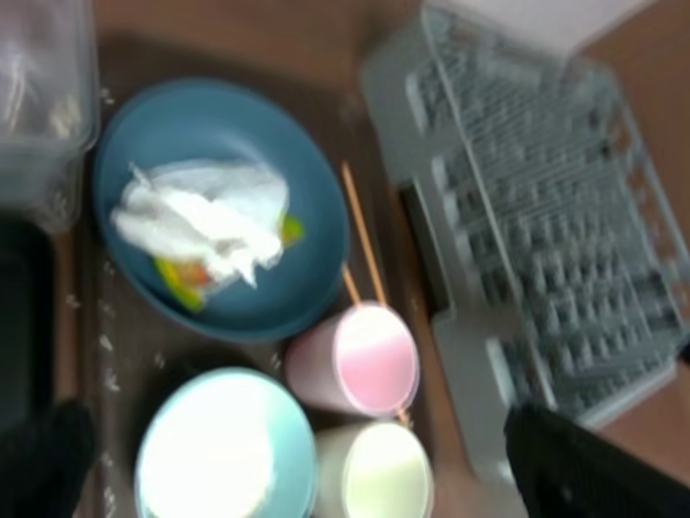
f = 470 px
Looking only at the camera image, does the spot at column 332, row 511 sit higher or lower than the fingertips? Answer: lower
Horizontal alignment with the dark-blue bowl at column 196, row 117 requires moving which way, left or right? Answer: left
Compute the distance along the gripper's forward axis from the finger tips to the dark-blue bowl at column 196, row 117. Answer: 12.3 in
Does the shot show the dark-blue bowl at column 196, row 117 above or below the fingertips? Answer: above
